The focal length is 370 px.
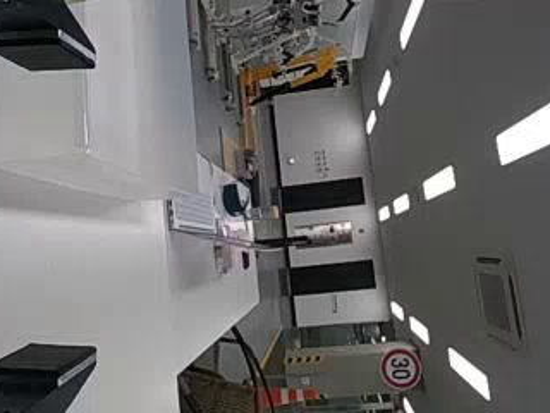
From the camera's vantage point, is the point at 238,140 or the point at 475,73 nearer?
the point at 475,73

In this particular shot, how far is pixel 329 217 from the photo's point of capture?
8117mm

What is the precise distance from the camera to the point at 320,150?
8.040m

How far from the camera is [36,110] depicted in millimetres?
275

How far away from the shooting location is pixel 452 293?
4681 mm

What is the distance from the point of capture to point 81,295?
38.7 cm

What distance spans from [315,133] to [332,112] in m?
0.580

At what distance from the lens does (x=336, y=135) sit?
801.6cm

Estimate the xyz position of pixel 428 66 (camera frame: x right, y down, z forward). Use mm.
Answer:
(1960, -1788, 4715)

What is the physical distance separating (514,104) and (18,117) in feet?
11.552

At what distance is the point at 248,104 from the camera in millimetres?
6221

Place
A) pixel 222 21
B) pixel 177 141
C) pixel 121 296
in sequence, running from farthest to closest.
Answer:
pixel 222 21 → pixel 177 141 → pixel 121 296

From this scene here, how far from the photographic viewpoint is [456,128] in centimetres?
409.8

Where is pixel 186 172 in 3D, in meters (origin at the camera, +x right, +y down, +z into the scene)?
(-0.128, -0.049, 0.539)

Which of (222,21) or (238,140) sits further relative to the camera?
(238,140)

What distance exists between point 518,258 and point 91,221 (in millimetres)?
3532

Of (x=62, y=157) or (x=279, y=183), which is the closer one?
(x=62, y=157)

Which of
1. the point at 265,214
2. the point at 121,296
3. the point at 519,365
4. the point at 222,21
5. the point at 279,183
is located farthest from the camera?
the point at 279,183

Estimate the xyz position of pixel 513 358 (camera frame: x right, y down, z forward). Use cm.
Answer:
(216.0, 138.2, 335.2)

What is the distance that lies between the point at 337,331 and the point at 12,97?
841.8 centimetres

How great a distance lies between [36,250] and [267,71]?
6.391m

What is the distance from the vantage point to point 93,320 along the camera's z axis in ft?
1.323

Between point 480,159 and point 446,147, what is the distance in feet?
2.748
